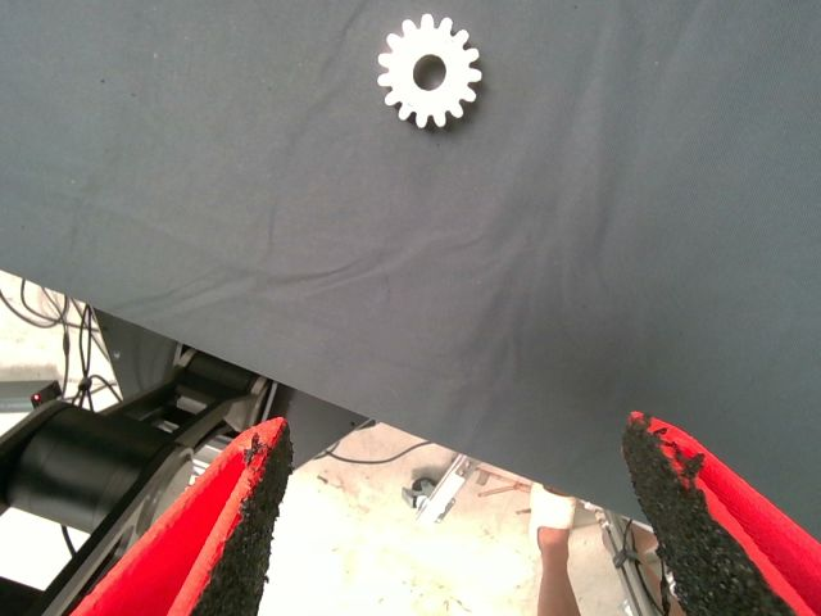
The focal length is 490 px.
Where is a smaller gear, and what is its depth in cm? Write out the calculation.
Position in the image: (420, 44)
Opposite edges: (392, 105), (468, 35)
Size in the image = sqrt((468 - 392)**2 + (105 - 35)**2) = 103 px
Physical size ~ 5.2 cm
Distance from the camera = focal length * physical size / size in the image = 490 * 5.2 / 103 = 24.7 cm
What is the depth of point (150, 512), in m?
0.547
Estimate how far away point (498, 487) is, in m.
1.434
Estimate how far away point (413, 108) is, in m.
0.263
